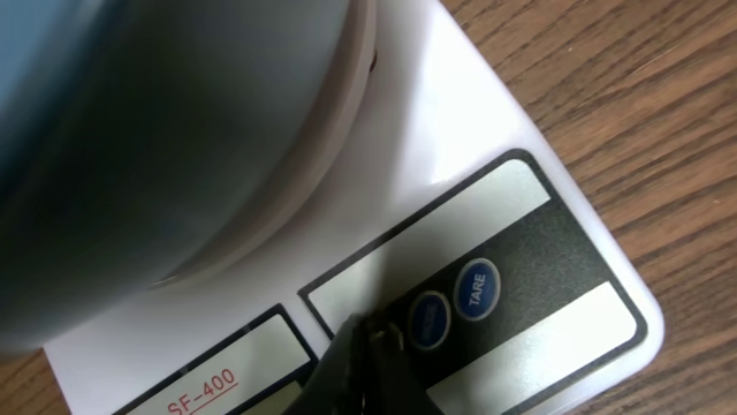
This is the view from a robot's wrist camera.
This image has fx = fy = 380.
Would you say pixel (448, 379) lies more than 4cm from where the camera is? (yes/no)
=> Yes
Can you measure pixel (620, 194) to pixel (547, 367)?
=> ~5.3cm
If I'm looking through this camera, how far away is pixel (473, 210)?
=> ~9.3cm
